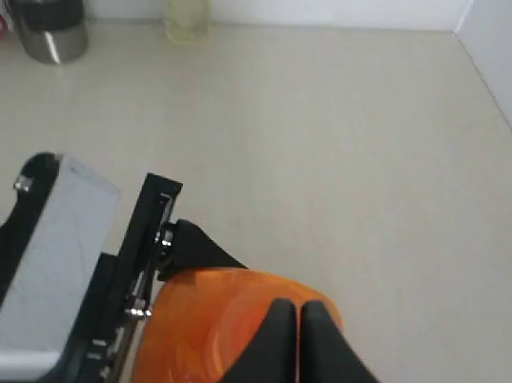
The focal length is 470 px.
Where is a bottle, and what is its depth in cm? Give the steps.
Location: (185, 16)
Edges: (164, 21), (209, 21)
Span in pixels = 209 - 164 = 45 px
Actual span ~ 5.5 cm
Depth = focal length * actual span / span in pixels = 470 * 5.5 / 45 = 57.4 cm
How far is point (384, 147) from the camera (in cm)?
59.4
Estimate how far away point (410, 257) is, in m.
0.501
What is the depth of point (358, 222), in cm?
51.5
